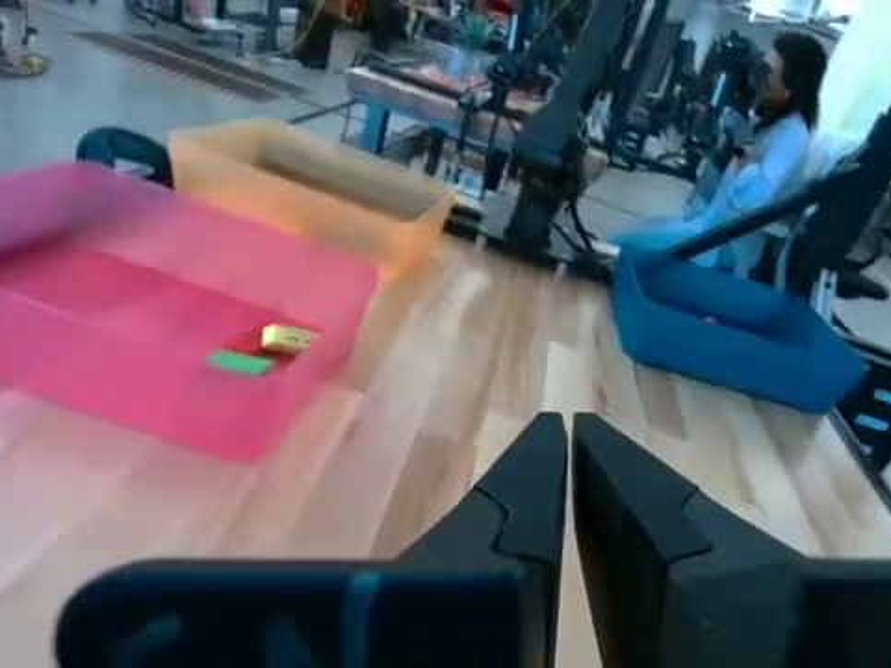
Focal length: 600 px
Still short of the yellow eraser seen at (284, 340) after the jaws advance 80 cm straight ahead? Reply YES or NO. NO
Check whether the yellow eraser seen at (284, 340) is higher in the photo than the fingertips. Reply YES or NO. YES
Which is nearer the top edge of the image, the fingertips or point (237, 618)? the fingertips
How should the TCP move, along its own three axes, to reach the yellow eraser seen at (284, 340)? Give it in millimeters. left 187 mm, down 97 mm and forward 321 mm
